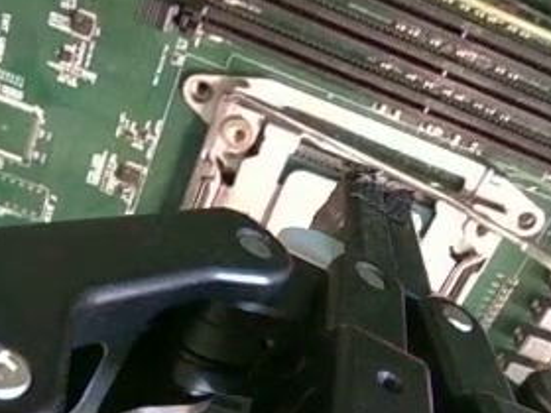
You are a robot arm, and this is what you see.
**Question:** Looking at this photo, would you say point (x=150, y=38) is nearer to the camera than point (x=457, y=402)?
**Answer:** no

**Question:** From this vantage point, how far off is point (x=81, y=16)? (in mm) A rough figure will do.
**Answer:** around 197mm

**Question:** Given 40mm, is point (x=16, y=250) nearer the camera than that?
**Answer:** no

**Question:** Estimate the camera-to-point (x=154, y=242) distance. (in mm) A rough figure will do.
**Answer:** around 104mm

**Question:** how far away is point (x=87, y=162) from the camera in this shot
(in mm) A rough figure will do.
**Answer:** around 214mm

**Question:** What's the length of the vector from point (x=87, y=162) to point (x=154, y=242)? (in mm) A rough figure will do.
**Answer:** around 117mm

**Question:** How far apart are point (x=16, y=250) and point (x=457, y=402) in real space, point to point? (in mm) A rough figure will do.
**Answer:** around 59mm

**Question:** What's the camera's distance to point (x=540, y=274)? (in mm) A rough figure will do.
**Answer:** around 220mm

